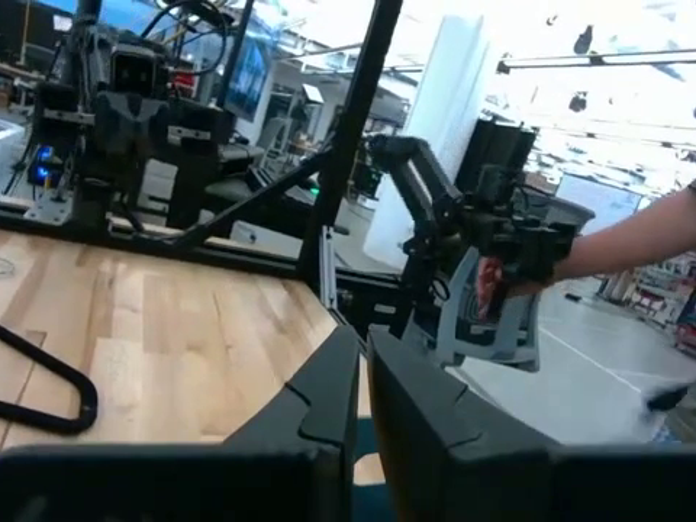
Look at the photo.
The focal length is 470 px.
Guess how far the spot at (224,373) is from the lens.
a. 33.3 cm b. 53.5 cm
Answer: b
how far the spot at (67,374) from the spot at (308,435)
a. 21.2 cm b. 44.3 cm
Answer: b
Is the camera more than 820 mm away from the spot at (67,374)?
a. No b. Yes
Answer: a
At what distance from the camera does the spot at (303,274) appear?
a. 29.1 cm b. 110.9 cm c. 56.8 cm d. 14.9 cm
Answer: b
